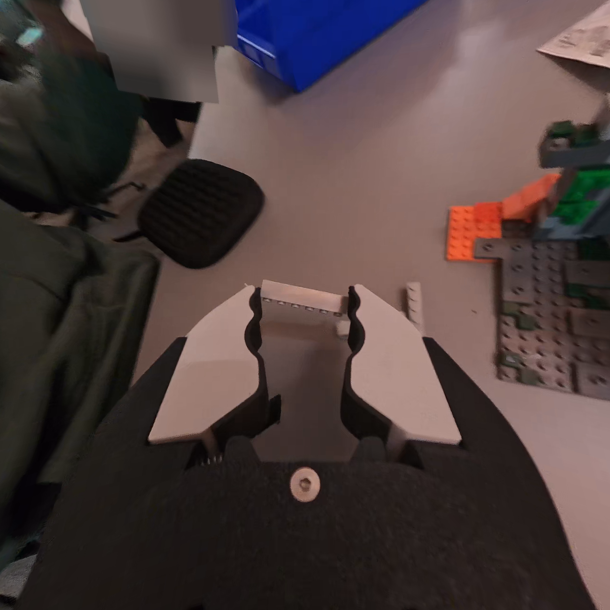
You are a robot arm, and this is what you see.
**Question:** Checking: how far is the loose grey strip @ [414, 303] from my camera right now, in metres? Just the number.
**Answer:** 0.176

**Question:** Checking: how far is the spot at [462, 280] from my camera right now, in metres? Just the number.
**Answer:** 0.181

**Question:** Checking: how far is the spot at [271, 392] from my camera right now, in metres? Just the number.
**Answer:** 0.193

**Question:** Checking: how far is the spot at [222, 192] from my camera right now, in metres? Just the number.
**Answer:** 0.285

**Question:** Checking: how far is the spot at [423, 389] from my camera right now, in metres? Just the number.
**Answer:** 0.073

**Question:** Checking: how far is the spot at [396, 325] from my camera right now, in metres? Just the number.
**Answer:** 0.097

